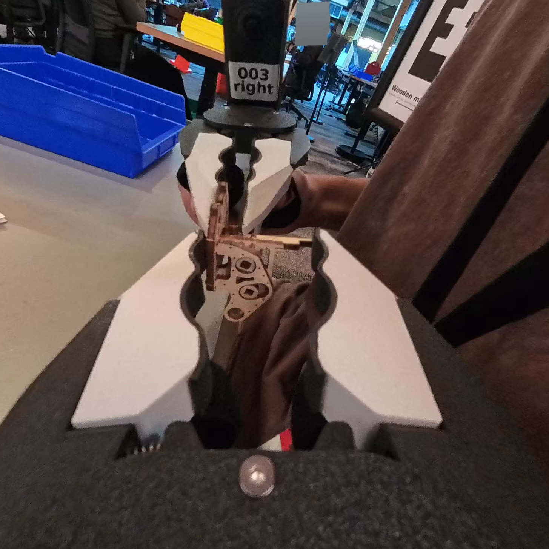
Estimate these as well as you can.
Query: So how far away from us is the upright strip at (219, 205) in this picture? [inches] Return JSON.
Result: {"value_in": 5.3}
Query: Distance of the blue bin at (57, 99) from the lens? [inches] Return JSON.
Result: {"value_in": 15.9}
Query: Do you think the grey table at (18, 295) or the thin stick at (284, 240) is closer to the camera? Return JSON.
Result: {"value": "thin stick"}
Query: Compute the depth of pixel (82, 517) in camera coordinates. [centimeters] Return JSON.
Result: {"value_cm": 4.5}
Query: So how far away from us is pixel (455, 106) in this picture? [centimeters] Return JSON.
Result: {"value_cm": 18.3}
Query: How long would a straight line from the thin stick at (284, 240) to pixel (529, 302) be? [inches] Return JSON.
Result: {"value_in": 4.0}
